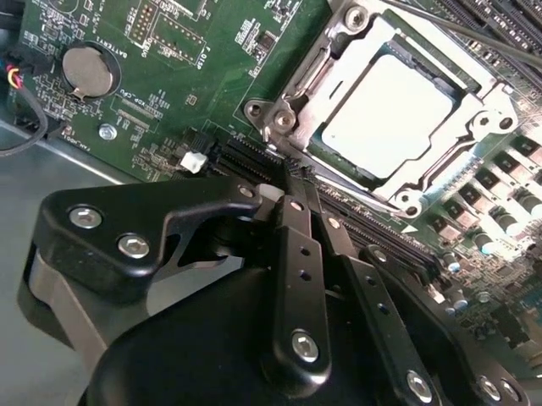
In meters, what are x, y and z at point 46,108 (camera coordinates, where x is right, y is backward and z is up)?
(-0.101, -0.151, 0.042)

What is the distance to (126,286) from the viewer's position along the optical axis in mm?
66

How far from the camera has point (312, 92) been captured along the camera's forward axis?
13.5 centimetres

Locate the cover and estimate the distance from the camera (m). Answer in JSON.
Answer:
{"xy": [474, 101], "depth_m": 0.134}

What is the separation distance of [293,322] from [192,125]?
0.365 ft

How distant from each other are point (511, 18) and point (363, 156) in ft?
0.24

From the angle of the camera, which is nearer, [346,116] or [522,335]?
[346,116]

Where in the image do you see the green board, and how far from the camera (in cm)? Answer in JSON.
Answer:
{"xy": [170, 76], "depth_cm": 14.1}

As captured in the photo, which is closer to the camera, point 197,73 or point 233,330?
point 233,330

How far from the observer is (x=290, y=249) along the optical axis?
0.09 meters

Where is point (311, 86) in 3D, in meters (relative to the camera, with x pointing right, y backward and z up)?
(0.017, -0.135, 0.046)

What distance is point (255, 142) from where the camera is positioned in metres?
0.16

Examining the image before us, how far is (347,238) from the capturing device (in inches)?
4.71

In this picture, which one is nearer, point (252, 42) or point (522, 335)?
point (252, 42)

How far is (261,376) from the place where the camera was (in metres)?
0.06

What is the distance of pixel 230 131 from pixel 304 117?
0.114ft

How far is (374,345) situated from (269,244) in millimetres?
41

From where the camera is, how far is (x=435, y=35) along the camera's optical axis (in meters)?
0.13

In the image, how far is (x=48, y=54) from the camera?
0.455 ft
